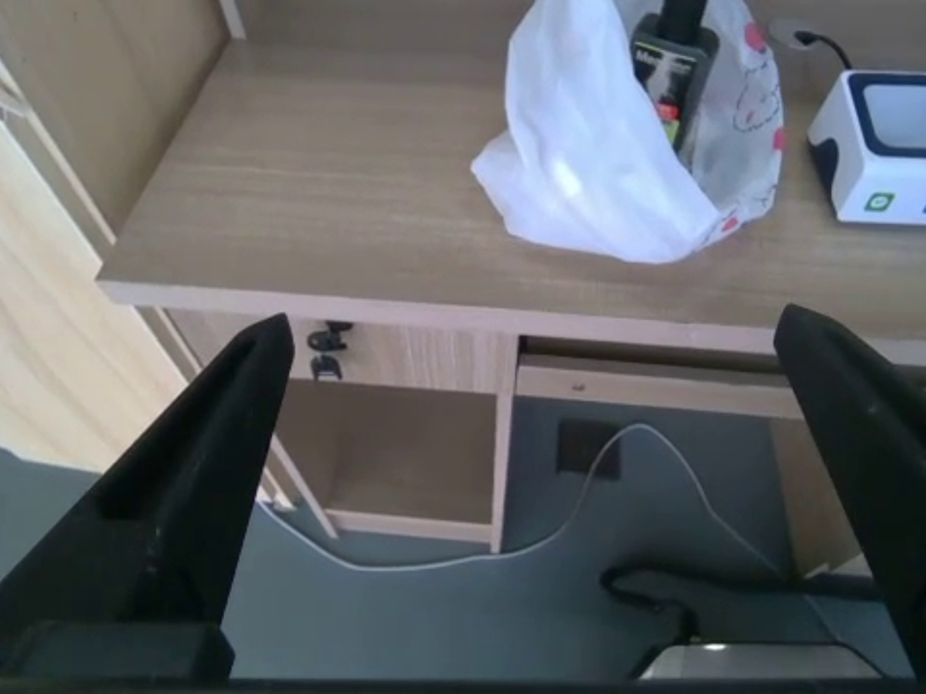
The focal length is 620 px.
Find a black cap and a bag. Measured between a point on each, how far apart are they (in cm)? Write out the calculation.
Black cap: at (676, 29), depth ≈ 44.8 cm
Bag: at (591, 186), depth ≈ 42.3 cm
Gap across the image ≈ 14.0 cm
Depth gap = 44.8 − 42.3 = 2.5 cm
Distance = √(gap across the image² + depth gap²) = √(14.0² + 2.5²) = 14.2 cm
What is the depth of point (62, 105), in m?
0.448
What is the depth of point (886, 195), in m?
0.464
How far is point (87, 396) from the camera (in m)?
0.780
